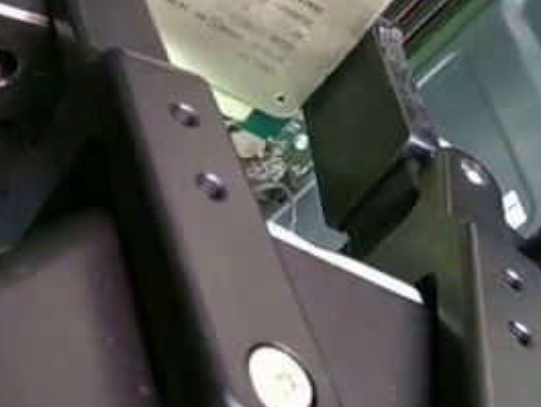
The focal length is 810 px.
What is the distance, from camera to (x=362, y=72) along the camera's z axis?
0.149 meters

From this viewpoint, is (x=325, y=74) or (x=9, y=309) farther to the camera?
(x=325, y=74)

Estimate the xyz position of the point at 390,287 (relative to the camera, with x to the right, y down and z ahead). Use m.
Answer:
(0.015, 0.010, 0.103)

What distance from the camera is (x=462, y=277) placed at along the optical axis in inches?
3.98

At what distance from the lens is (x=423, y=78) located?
38.3 centimetres

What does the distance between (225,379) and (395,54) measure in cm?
9.8

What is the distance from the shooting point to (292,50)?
151 mm

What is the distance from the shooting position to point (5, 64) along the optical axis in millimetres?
107

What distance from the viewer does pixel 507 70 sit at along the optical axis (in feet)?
1.111

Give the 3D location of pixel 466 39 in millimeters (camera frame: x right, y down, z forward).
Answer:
(88, -74, 370)

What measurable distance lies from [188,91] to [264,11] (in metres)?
0.056

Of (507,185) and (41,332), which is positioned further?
(507,185)

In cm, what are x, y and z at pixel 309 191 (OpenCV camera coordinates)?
(1.9, -0.7, 42.4)

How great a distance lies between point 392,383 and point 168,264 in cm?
3.0

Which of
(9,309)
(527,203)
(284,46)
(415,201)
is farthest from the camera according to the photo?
(527,203)

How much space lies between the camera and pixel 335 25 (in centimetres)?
14.8

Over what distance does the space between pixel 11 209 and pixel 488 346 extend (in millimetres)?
59

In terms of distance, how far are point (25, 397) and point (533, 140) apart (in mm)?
276

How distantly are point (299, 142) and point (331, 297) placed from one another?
1.060ft

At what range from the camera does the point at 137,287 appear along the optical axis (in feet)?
0.249

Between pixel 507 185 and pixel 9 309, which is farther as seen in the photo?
pixel 507 185

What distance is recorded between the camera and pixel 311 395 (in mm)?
69

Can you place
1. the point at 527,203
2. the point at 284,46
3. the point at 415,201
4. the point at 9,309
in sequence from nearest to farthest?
the point at 9,309, the point at 415,201, the point at 284,46, the point at 527,203
